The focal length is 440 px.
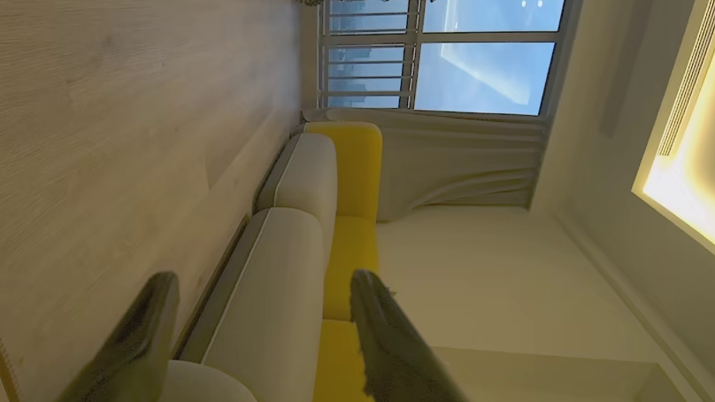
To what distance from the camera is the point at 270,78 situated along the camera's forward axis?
2.391 meters

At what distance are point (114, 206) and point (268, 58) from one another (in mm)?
1697

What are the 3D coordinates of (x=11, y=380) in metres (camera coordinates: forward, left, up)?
(0.351, 0.333, -0.173)

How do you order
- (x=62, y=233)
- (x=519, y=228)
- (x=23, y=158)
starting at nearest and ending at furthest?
1. (x=23, y=158)
2. (x=62, y=233)
3. (x=519, y=228)

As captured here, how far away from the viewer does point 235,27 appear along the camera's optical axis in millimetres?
1671

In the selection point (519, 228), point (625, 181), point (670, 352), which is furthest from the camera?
point (519, 228)

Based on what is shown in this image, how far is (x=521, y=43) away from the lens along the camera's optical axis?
390.0 centimetres

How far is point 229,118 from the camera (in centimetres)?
163.2

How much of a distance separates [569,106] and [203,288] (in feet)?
11.388

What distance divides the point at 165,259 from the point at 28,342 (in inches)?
19.69

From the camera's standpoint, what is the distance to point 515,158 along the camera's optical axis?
4006 mm

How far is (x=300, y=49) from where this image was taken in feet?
11.483

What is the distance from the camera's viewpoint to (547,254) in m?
3.581

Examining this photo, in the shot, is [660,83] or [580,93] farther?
[580,93]

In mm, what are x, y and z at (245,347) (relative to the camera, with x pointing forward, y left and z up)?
(1096, 295, -388)

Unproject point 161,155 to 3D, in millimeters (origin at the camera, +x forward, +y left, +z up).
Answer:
(1033, 491, 118)

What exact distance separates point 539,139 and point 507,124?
308 millimetres

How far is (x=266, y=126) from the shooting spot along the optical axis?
233.3 cm

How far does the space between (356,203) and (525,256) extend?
4.495ft

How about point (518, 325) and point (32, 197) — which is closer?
point (32, 197)

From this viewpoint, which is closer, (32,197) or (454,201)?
(32,197)

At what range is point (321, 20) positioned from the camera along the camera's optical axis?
364.1 cm

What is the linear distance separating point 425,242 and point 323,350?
181.4 centimetres
